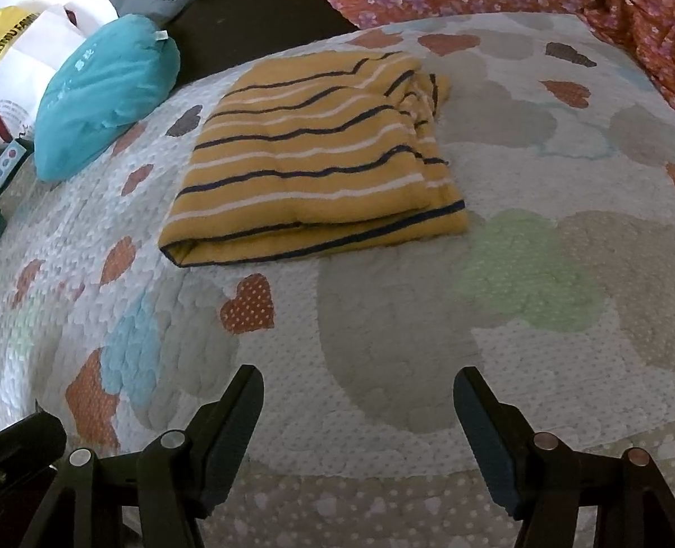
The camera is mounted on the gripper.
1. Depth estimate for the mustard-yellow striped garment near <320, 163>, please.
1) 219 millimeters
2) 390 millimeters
1
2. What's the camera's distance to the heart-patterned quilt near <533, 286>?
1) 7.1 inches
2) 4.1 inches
1
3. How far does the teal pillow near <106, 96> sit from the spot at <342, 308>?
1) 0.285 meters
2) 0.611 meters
2
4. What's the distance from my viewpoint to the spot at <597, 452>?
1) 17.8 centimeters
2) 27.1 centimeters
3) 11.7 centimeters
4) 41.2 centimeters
3
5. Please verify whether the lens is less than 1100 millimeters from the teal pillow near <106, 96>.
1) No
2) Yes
2
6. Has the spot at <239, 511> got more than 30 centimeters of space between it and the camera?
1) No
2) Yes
1
